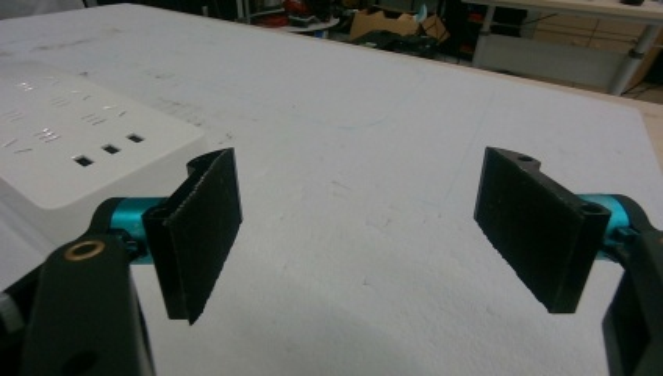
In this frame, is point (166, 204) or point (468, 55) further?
point (468, 55)

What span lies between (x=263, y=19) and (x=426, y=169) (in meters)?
2.85

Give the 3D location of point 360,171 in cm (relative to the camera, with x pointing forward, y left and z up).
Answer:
(22.1, -1.9, 1.1)

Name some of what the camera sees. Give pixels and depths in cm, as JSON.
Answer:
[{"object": "strip", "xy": [74, 144], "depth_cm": 18.1}]

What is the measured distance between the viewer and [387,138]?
0.26 meters

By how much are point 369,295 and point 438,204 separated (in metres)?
0.08

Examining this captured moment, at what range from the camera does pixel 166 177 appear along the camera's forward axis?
0.591 feet

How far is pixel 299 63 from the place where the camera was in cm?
38.3

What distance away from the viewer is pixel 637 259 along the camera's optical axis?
66 millimetres

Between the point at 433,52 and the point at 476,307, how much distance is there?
6.403 feet

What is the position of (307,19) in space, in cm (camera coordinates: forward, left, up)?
(269.9, 18.6, 134.8)

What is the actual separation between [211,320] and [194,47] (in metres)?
0.38

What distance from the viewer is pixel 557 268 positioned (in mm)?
78

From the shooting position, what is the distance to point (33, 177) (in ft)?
0.52

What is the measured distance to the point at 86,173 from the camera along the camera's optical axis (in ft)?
0.53

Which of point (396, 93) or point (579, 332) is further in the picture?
point (396, 93)

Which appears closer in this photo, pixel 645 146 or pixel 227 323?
pixel 227 323

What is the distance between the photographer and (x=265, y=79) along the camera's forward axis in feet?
1.12
